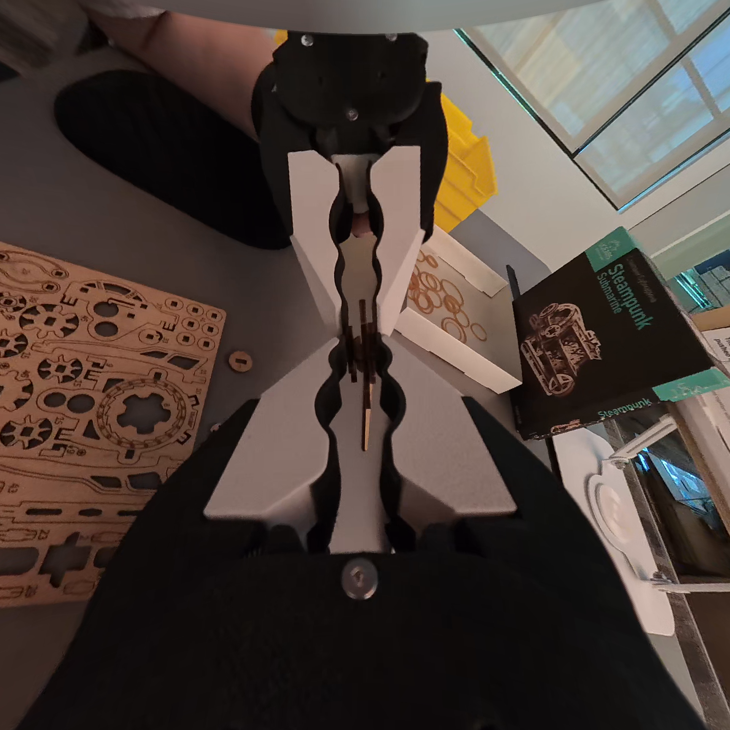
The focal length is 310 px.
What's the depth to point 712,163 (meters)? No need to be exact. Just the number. 2.31
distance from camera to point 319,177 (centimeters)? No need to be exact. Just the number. 15
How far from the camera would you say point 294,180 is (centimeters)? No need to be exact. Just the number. 15
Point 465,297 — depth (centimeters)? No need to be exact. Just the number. 43
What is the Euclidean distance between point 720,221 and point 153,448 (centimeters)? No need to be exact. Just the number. 387
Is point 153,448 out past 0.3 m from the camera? No
